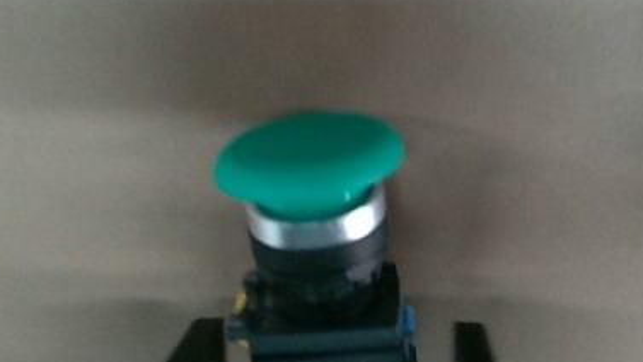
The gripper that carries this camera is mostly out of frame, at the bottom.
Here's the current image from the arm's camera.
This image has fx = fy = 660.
Along the camera's viewing axis, the green-capped button located at [304, 166] is 0.130 meters out.
In gripper coordinates, the vertical delta from the gripper's pointing axis to the green-capped button located at [304, 166] is 0.054 meters up.
Taken left-right from the claw, the green-capped button located at [304, 166] is located 0.006 meters left.
